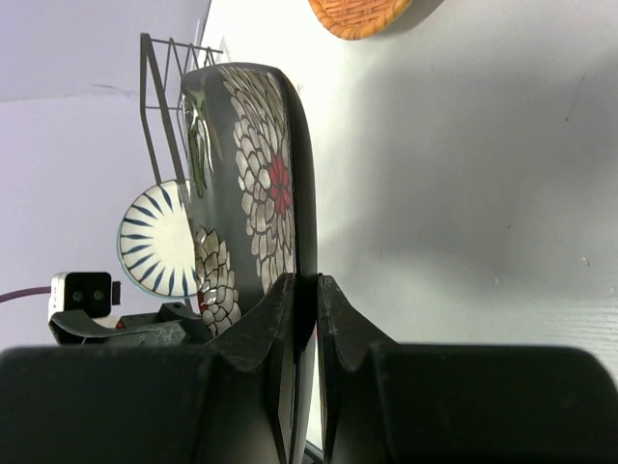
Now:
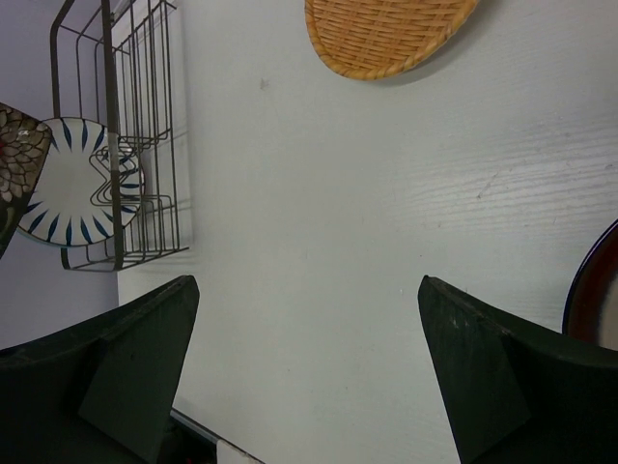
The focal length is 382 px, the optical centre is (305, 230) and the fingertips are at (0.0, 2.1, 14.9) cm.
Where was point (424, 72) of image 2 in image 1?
out of view
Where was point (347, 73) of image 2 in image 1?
[357, 34]
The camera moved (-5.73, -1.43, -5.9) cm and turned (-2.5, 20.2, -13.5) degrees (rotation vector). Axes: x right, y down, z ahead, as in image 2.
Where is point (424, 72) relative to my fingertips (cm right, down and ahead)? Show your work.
In image 1: out of view, so can't triangulate
Depth by eye ≈ 29.0 cm
Right of the camera = (x - centre x) × depth / focal length = (424 - 305) × 29.0 / 382 = 9.0 cm
Down from the camera = (y - centre y) × depth / focal length = (72 - 230) × 29.0 / 382 = -12.0 cm
From the fingertips = (right, down, depth) - fingertips = (9.0, -12.0, 29.0) - (0.0, 2.1, 14.9) = (9.0, -14.1, 14.1) cm
Would closing now pinch that exact spot? no
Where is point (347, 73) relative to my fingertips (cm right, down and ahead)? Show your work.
In image 1: (357, 34)
Lens distortion: small
With the camera's turn undone = (357, 34) rotated by (2.5, -20.2, 13.5) degrees = (269, 16)
Shift in x = 269 - 347 = -78 px
Pixels from centre = 269 - 305 = -36 px
Depth = (focal length × move right - pixels from centre × move ahead) / shift = (382 × (-5.73) - (-36) × (-5.9)) / (-78) = (-2188.86 - 212.4) / (-78) = -2401.26 / (-78) = 30.8 cm
Right of the camera = (x - centre x) × depth / focal length = (347 - 305) × 30.8 / 382 = 3.4 cm
Down from the camera = (y - centre y) × depth / focal length = (73 - 230) × 30.8 / 382 = -12.7 cm
From the fingertips = (right, down, depth) - fingertips = (3.4, -12.7, 30.8) - (0.0, 2.1, 14.9) = (3.4, -14.8, 15.9) cm
Would closing now pinch that exact spot? no
